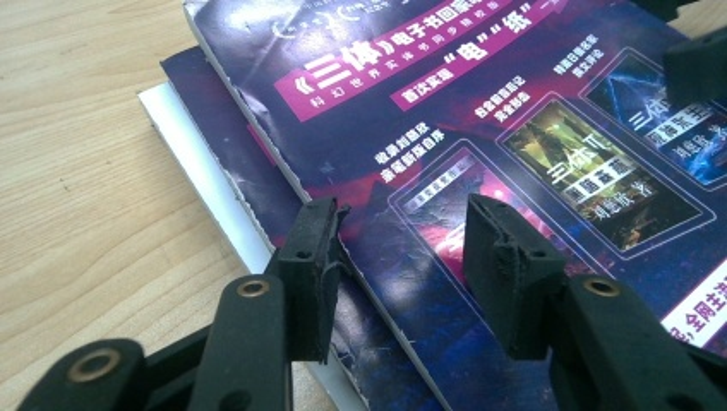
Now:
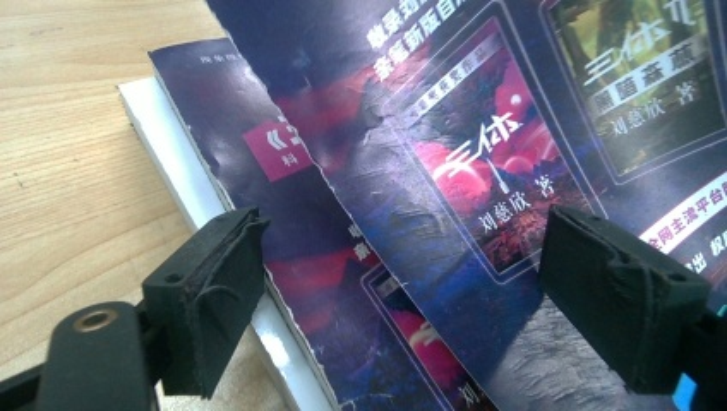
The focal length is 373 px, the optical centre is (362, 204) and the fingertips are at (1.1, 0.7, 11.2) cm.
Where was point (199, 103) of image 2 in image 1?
[207, 101]
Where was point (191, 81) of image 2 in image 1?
[198, 80]
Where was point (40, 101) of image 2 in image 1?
[75, 114]
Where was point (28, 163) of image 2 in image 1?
[70, 169]
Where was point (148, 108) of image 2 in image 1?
[164, 112]
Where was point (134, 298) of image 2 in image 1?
[176, 279]
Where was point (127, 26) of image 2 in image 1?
[142, 34]
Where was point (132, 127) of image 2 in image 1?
[154, 128]
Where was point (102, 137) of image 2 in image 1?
[129, 140]
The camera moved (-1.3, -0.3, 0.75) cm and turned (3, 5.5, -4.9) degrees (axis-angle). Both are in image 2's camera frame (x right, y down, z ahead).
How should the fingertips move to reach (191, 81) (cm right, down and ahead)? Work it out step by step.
In image 1: (198, 80)
Lens distortion: small
Without the rotation = (198, 80) rotated by (-3, -5.5, 4.9) degrees = (168, 81)
Parallax in x = 168 - 191 = -23 px
Pixels from centre = 168 - 362 = -194 px
Depth = (focal length * move right - pixels from centre * move ahead) / parallax = (373 * (-1.3) - (-194) * 0.75) / (-23) = (-484.9 - (-145.5)) / (-23) = -339.4 / (-23) = 14.8 cm
Right of the camera = (x - centre x) * depth / focal length = (191 - 362) * 14.8 / 373 = -6.8 cm
Down from the camera = (y - centre y) * depth / focal length = (81 - 204) * 14.8 / 373 = -4.9 cm
Offset = (right, down, depth) - fingertips = (-6.8, -4.9, 14.8) - (1.1, 0.7, 11.2) = (-7.9, -5.6, 3.6) cm
Between the fingers? no
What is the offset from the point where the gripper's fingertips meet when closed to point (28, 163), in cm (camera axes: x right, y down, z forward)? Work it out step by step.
In image 1: (70, 169)
Lens distortion: small
Without the rotation = (70, 169) rotated by (-3, -5.5, 4.9) degrees = (13, 158)
Parallax in x = 13 - 28 = -15 px
Pixels from centre = 13 - 362 = -349 px
Depth = (focal length * move right - pixels from centre * move ahead) / parallax = (373 * (-1.3) - (-349) * 0.75) / (-15) = (-484.9 - (-261.75)) / (-15) = -223.15 / (-15) = 14.9 cm
Right of the camera ≈ -13.5 cm
Down from the camera ≈ -1.7 cm
Offset = (right, down, depth) - fingertips = (-13.5, -1.7, 14.9) - (1.1, 0.7, 11.2) = (-14.6, -2.4, 3.7) cm
Between the fingers? no
